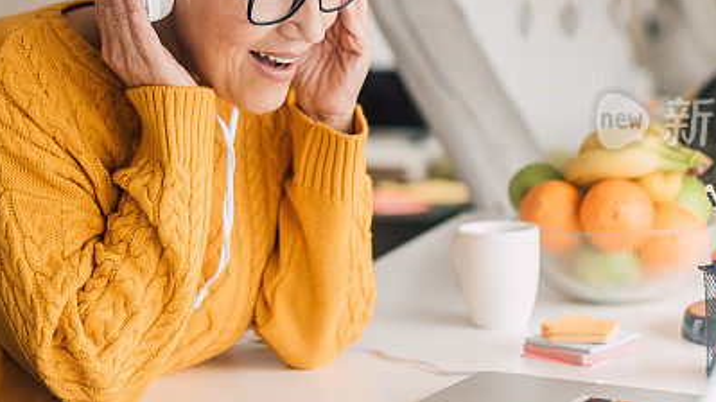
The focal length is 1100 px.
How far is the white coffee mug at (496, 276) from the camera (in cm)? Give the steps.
Edge pixels: (498, 219), (498, 332)
Physical size: about 15.0 cm
Size in the image = 332 - 219 = 113 px
Depth = focal length * physical size / size in the image = 1100 * 15.0 / 113 = 146.0 cm
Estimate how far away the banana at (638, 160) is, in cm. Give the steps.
Edge pixels: (564, 173), (711, 159)
Physical size: about 21.5 cm
Size in the image = sqrt((711 - 564)^2 + (173 - 159)^2) = 148 px
Depth = focal length * physical size / size in the image = 1100 * 21.5 / 148 = 159.8 cm
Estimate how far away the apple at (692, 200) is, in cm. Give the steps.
Edge pixels: (698, 179), (698, 219)
Physical size: about 5.8 cm
Size in the image = 219 - 179 = 40 px
Depth = focal length * physical size / size in the image = 1100 * 5.8 / 40 = 159.5 cm
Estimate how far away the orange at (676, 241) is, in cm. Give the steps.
Edge pixels: (639, 246), (706, 246)
Physical size: about 9.4 cm
Size in the image = 706 - 639 = 67 px
Depth = focal length * physical size / size in the image = 1100 * 9.4 / 67 = 154.3 cm
